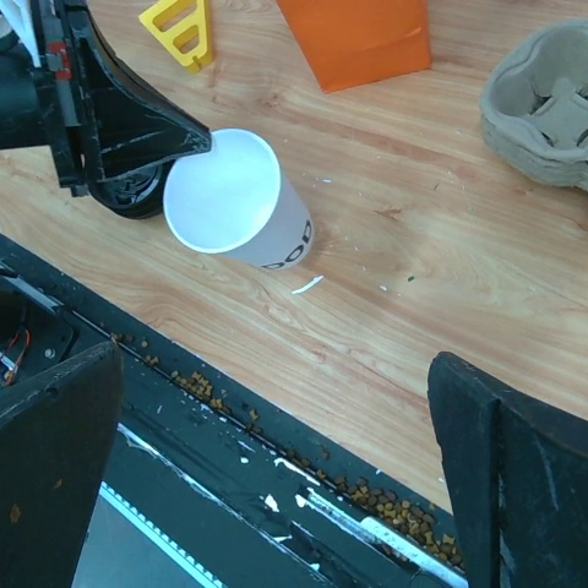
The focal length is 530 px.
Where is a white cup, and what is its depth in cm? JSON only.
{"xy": [237, 214], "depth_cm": 39.2}
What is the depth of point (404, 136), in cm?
49.8
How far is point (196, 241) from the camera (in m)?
0.360
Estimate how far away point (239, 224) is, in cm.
39.3
